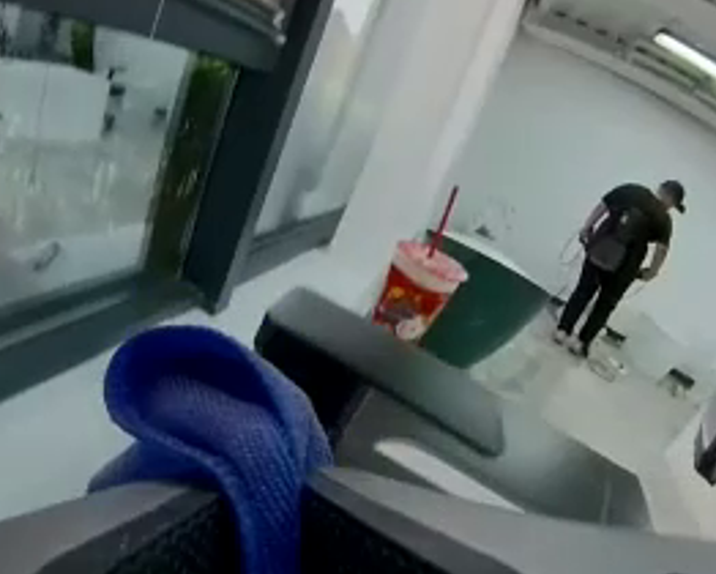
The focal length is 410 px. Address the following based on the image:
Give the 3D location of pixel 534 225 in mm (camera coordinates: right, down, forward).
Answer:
(1850, -622, 4277)

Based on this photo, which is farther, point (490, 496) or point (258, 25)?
point (258, 25)

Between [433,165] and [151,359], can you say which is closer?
[151,359]

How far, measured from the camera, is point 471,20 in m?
1.34

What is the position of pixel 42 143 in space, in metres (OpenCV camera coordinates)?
(-0.514, -0.242, 0.531)

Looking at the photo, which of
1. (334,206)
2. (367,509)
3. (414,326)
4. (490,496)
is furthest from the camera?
(334,206)

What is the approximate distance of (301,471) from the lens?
9.9 centimetres

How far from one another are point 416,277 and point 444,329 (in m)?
1.77

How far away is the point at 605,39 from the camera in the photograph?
3.67 metres

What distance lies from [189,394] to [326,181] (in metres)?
1.94

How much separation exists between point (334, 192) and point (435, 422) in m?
2.08

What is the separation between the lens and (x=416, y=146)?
5.030ft

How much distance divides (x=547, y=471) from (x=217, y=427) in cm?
48.7

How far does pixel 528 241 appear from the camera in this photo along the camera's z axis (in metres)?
4.33

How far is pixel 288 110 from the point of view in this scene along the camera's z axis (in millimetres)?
809

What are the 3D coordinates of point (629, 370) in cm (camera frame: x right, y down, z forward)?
(263.1, 79.8, 376.8)

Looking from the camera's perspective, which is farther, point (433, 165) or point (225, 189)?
point (433, 165)

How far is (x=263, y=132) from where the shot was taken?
0.81m

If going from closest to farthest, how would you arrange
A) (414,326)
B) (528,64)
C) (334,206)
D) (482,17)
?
(414,326) → (482,17) → (334,206) → (528,64)

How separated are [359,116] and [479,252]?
0.85 m

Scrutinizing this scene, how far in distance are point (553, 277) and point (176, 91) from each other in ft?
14.42

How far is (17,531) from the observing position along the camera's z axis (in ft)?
0.18

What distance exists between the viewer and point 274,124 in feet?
2.64
